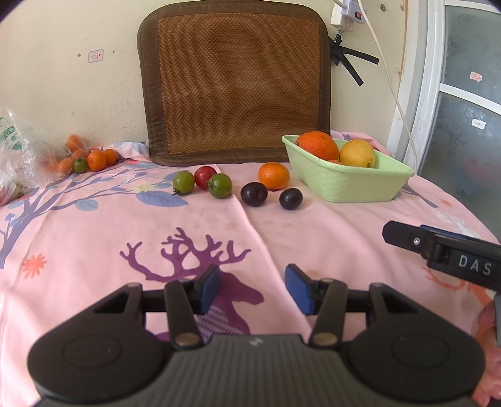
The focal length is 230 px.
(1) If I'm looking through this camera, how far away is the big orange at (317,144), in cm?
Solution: 33.1 centimetres
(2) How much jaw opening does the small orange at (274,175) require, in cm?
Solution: 4.2 centimetres
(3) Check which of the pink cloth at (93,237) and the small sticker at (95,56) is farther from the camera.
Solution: the small sticker
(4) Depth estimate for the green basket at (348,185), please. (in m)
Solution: 0.261 metres
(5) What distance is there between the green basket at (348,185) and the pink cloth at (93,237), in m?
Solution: 0.281 metres
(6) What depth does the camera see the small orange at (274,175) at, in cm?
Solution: 28.6 centimetres
